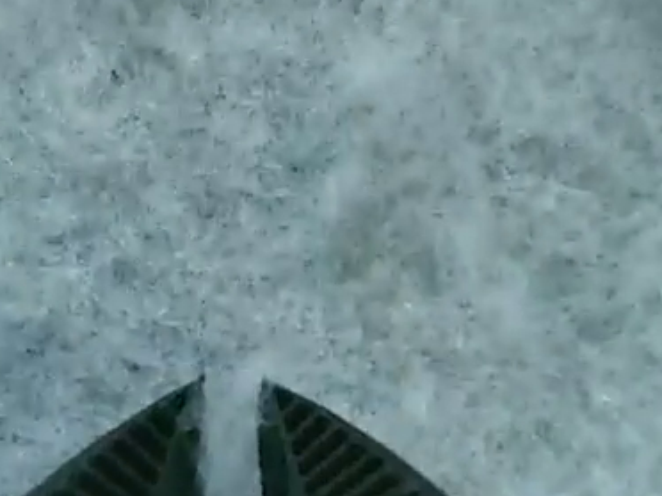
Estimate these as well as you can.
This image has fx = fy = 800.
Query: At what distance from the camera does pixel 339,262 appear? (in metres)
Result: Pixel 339,262 sits about 0.137 metres away.
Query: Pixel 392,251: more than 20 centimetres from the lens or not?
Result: no
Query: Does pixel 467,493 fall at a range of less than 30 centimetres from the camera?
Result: yes
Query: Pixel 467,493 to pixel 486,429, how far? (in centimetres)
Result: Looks like 1.1 centimetres.
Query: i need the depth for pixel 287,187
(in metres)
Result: Maybe 0.138 metres.
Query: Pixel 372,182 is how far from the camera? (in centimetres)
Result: Roughly 13.9 centimetres.
